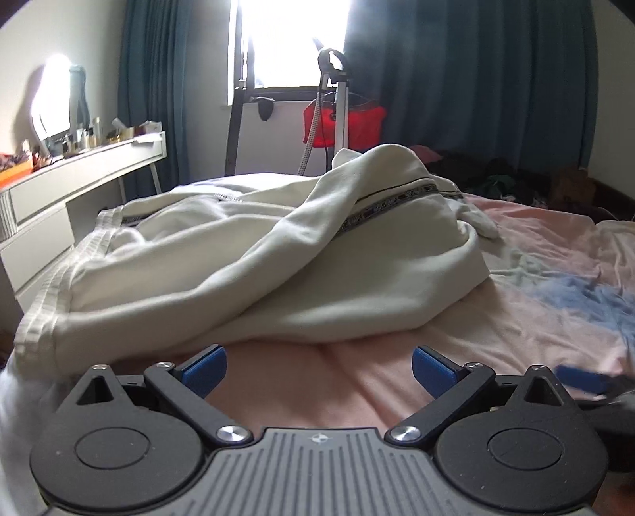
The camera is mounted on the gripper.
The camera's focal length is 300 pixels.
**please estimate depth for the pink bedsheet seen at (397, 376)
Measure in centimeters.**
around 22.1 cm

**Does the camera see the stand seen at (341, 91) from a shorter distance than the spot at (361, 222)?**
no

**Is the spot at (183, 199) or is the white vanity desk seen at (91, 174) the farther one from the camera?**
the white vanity desk seen at (91, 174)

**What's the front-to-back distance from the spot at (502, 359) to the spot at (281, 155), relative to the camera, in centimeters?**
around 146.6 cm

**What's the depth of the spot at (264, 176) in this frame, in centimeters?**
around 62.2 cm

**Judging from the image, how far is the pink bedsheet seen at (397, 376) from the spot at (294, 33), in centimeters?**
around 203.2 cm

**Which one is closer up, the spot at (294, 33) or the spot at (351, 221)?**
the spot at (351, 221)

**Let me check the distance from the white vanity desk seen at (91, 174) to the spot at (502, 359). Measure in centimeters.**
around 144.5 cm

